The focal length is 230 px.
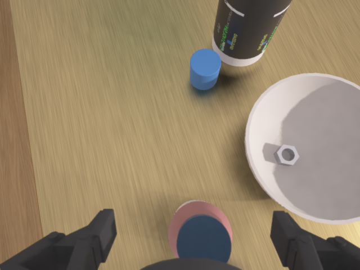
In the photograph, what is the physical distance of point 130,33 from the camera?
0.289 m

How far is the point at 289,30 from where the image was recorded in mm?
284

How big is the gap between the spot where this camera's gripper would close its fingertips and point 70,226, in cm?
16.1

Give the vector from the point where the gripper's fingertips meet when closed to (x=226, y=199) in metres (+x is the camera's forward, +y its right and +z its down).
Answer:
(0.105, 0.041, 0.017)

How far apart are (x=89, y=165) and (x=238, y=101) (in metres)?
0.179

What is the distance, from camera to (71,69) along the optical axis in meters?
0.278

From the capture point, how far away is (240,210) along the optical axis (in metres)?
0.233

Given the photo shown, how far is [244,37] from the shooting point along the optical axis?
8.83 inches

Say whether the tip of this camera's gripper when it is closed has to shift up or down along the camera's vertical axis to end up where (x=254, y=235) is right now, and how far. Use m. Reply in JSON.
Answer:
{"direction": "down", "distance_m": 0.048}

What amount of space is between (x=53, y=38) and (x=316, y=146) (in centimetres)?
33.4

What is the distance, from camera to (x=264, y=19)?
0.201 m

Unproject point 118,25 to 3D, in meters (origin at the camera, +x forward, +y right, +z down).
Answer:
(0.292, -0.078, -0.138)

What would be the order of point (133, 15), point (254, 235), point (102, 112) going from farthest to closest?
point (133, 15) > point (102, 112) > point (254, 235)

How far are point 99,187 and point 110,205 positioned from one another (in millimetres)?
22

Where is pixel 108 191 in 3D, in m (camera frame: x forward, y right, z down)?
(0.240, -0.074, 0.059)

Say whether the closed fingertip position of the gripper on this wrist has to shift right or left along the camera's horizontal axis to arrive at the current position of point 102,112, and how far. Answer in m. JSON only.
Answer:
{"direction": "left", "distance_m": 0.096}

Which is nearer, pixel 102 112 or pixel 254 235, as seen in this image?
pixel 254 235

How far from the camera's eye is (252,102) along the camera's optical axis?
0.858 feet

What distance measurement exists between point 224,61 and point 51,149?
219mm

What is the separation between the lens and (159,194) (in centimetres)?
23.8

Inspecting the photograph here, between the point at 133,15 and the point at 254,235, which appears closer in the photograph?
the point at 254,235

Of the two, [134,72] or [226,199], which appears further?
[134,72]

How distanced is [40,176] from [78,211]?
5.6cm

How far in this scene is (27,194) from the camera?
101.1 centimetres

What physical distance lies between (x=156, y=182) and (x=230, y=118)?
0.348 feet

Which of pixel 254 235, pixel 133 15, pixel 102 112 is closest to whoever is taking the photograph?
pixel 254 235

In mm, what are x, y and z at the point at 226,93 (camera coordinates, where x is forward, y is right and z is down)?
(265, 53, -47)
